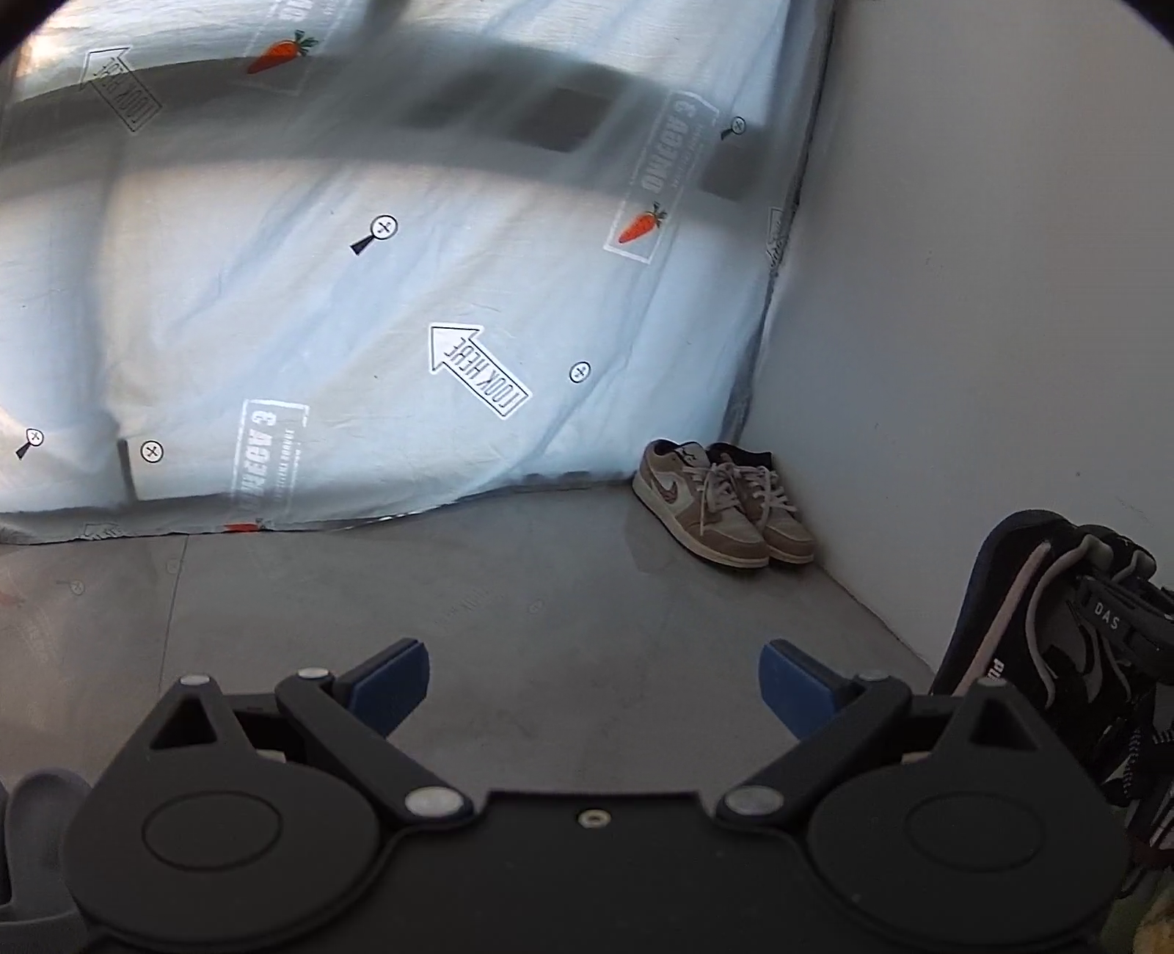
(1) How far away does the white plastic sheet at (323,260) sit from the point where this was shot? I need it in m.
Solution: Depth: 0.479 m.
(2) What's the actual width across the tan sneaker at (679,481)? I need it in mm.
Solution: Somewhere near 110 mm.
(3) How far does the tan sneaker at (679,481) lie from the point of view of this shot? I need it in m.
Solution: It's 0.735 m away.
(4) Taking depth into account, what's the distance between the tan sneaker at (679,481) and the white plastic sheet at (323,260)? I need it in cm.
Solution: Estimated: 52.3 cm.
